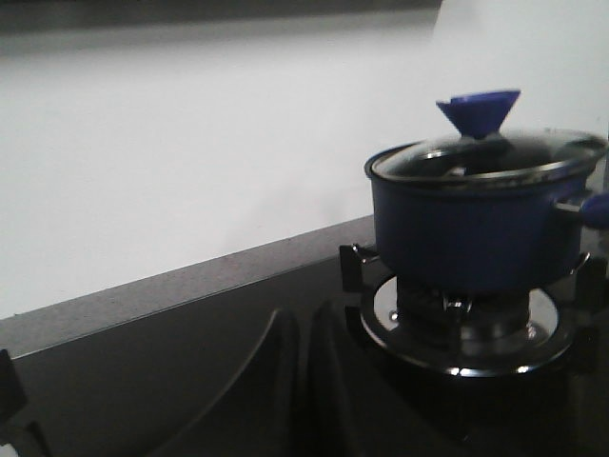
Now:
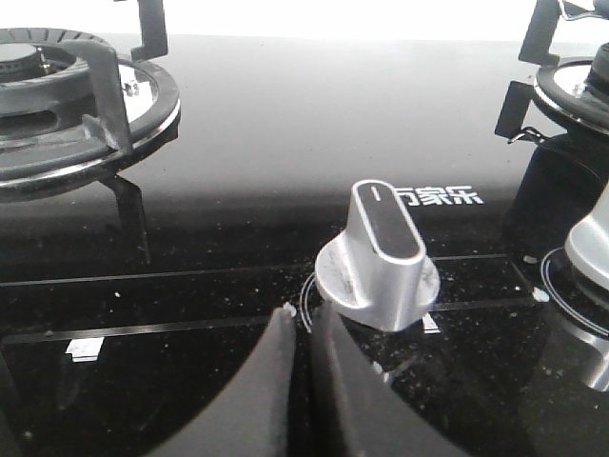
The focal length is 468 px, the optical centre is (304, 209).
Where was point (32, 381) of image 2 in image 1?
out of view
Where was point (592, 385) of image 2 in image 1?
out of view
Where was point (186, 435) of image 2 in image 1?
on the gripper
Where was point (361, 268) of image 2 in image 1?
out of view
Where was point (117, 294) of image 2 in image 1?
out of view
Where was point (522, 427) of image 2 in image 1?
out of view
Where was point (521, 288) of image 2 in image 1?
out of view
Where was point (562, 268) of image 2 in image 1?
out of view
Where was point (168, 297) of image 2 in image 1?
out of view
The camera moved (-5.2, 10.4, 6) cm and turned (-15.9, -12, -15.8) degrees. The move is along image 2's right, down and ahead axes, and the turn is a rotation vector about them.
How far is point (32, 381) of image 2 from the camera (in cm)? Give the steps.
In image 1: out of view, so can't triangulate
Depth by eye ≈ 14.6 cm
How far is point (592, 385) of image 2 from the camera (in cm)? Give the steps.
In image 1: out of view, so can't triangulate
Depth by eye ≈ 15.2 cm
